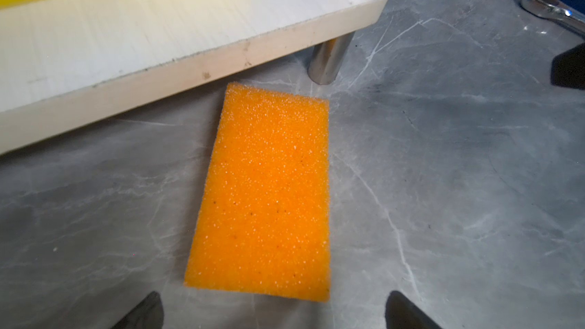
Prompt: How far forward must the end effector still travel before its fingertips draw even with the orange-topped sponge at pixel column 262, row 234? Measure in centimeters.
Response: 3 cm.

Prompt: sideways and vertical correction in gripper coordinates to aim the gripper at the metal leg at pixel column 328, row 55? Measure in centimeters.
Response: Right 4 cm, then up 8 cm.

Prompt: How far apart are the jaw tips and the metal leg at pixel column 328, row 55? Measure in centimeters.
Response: 16 cm.

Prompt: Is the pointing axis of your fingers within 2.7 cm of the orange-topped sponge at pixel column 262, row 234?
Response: Yes.

